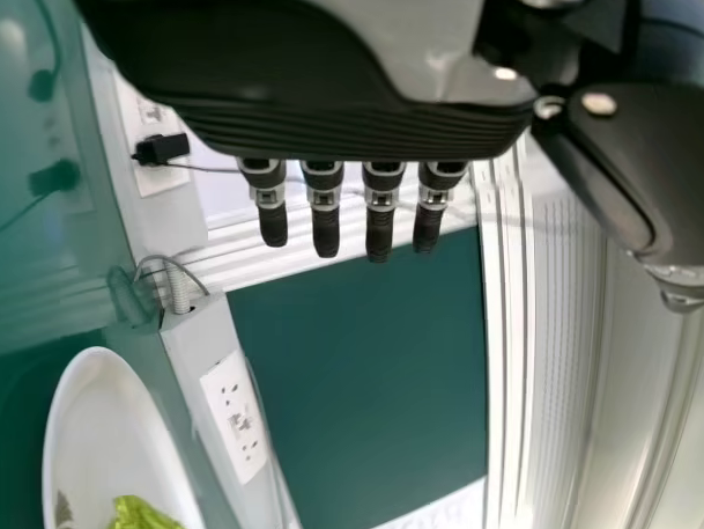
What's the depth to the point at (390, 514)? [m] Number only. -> 0.77
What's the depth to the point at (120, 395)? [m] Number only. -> 0.25
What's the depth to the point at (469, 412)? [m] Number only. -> 0.79
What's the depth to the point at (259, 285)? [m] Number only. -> 0.58
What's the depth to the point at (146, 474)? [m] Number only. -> 0.26
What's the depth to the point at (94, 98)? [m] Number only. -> 0.38
